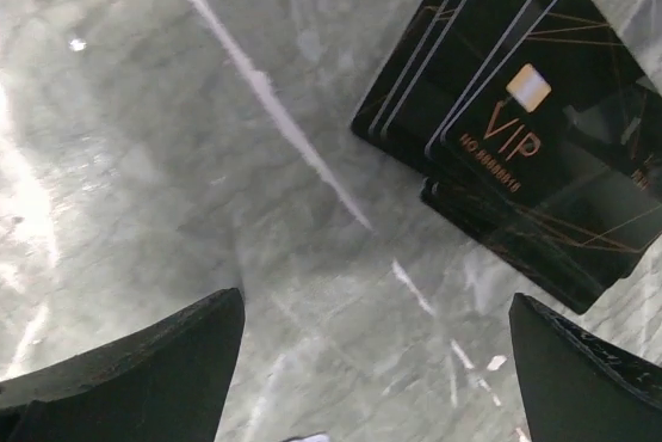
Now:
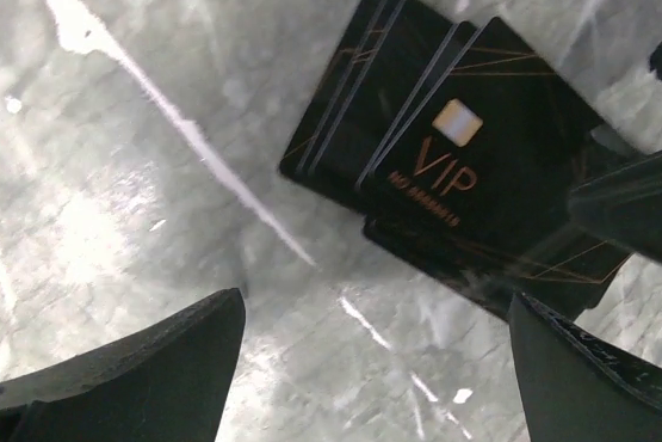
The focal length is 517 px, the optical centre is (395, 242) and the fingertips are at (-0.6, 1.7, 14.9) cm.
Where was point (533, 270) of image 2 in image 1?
[581, 238]
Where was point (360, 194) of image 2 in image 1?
[429, 156]
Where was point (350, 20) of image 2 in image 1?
out of view
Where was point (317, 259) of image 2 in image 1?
[374, 222]
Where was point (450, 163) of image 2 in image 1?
[517, 128]
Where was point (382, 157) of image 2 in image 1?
[454, 119]
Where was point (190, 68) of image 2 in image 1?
[266, 16]
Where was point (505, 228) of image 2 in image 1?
[560, 195]
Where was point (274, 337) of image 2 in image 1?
[324, 301]
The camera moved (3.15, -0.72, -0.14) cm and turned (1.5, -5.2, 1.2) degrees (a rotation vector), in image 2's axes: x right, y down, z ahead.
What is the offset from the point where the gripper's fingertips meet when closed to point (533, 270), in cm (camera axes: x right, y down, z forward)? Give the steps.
Same point in image 1: (581, 238)
Lens distortion: small
Without the rotation = (581, 238) rotated by (-1.5, 5.2, -1.2) degrees = (636, 247)
Shift in x = 636 - 533 = 103 px
Pixels from centre = 636 - 395 = 241 px
Depth = (focal length · move right - pixels from centre · move ahead) / shift = (517 · 3.15 - 241 · (-0.14)) / 103 = (1628.55 - (-33.74)) / 103 = 1662.29 / 103 = 16.1 cm
Right of the camera = (x - centre x) · depth / focal length = (533 - 395) · 16.1 / 517 = 4.3 cm
Down from the camera = (y - centre y) · depth / focal length = (270 - 242) · 16.1 / 517 = 0.9 cm
Offset = (right, down, depth) - fingertips = (4.3, 0.9, 16.1) - (-0.6, 1.7, 14.9) = (4.9, -0.8, 1.2) cm
Would closing now pinch that exact spot? maybe
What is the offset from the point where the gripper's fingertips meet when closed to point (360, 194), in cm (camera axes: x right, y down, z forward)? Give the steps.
Same point in image 1: (429, 156)
Lens distortion: small
Without the rotation = (429, 156) rotated by (-1.5, 5.2, -1.2) degrees = (475, 168)
Shift in x = 475 - 360 = 115 px
Pixels from centre = 475 - 395 = 80 px
Depth = (focal length · move right - pixels from centre · move ahead) / shift = (517 · 3.15 - 80 · (-0.14)) / 115 = (1628.55 - (-11.2)) / 115 = 1639.75 / 115 = 14.3 cm
Right of the camera = (x - centre x) · depth / focal length = (360 - 395) · 14.3 / 517 = -1.0 cm
Down from the camera = (y - centre y) · depth / focal length = (194 - 242) · 14.3 / 517 = -1.3 cm
Offset = (right, down, depth) - fingertips = (-1.0, -1.3, 14.3) - (-0.6, 1.7, 14.9) = (-0.4, -3.0, -0.6) cm
Would closing now pinch that exact spot? no
